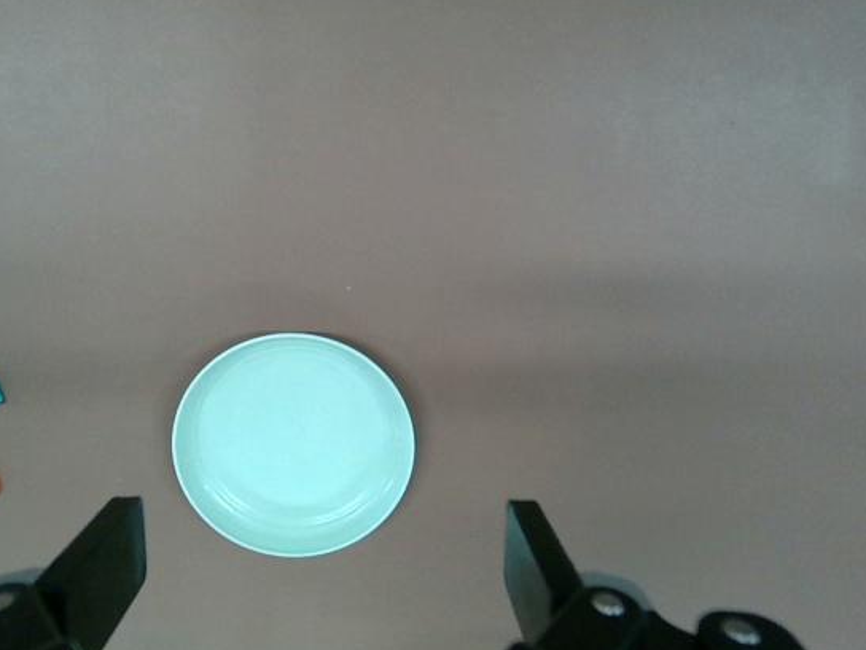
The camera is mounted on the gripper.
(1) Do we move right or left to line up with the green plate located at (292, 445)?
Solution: left
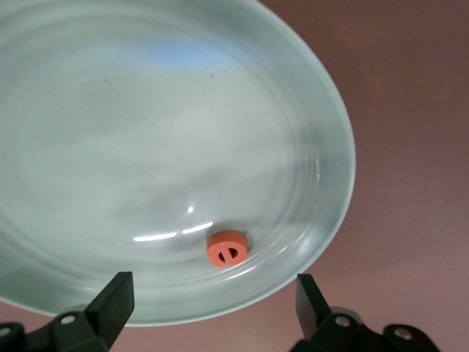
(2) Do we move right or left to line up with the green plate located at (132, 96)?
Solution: left
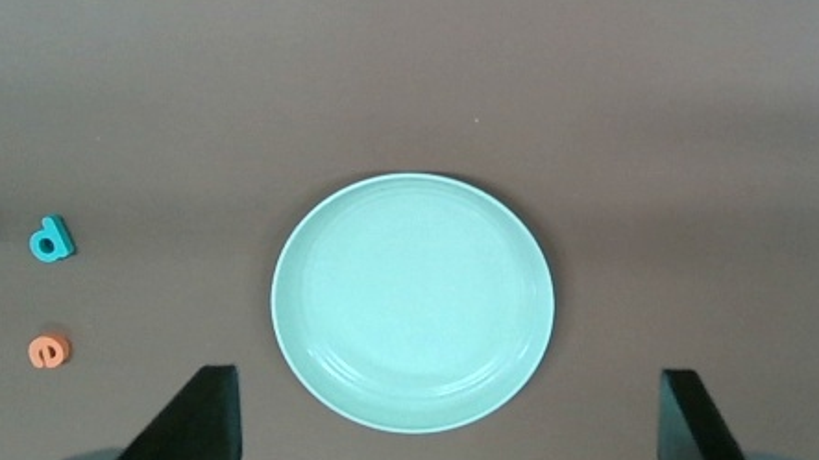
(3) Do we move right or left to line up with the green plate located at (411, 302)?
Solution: left
